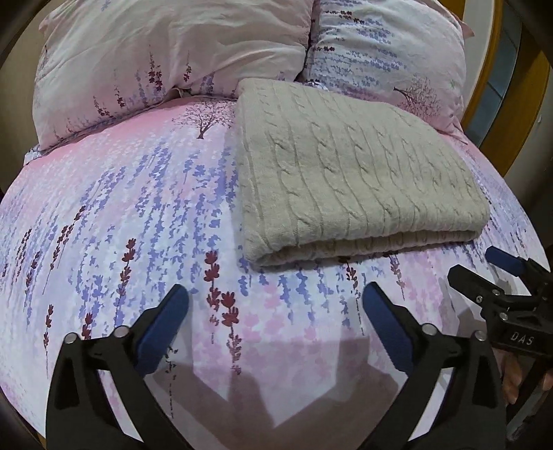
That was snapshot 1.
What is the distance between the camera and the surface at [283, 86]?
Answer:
17.1 centimeters or so.
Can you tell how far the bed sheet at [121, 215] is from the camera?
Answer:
The bed sheet at [121, 215] sits about 14.1 centimeters away.
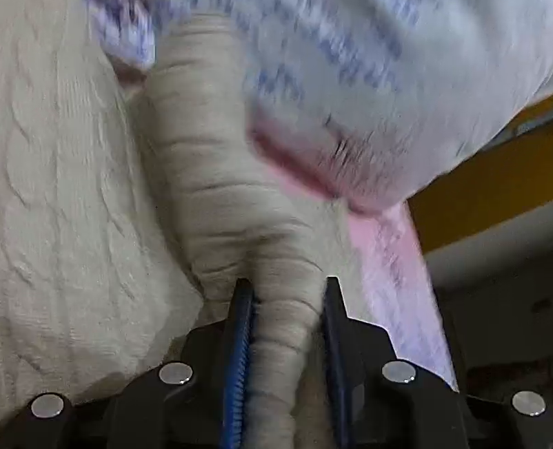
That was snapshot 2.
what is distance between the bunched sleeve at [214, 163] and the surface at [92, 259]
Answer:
roughly 4.5 centimeters
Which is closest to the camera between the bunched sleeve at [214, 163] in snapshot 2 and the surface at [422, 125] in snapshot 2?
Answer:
The bunched sleeve at [214, 163] in snapshot 2.
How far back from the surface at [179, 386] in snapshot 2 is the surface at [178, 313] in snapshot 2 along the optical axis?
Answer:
4.4 centimeters more distance.
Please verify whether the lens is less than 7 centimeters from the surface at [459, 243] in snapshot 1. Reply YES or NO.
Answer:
NO
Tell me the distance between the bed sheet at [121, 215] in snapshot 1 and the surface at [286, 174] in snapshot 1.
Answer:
approx 13.5 centimeters
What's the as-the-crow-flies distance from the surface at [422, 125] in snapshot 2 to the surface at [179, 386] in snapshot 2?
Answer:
Roughly 29.0 centimeters.
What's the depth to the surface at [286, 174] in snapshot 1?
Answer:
I'd estimate 12.2 centimeters.
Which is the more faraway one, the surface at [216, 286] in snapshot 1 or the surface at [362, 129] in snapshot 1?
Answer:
Farther: the surface at [362, 129] in snapshot 1
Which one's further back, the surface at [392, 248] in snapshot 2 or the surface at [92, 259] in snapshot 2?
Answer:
The more distant is the surface at [392, 248] in snapshot 2.
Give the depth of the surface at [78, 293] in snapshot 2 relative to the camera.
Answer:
9.8 centimeters, roughly.
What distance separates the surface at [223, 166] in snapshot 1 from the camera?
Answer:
17.7 centimeters.
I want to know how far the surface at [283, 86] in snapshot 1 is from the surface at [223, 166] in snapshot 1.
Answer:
Around 9.5 centimeters.
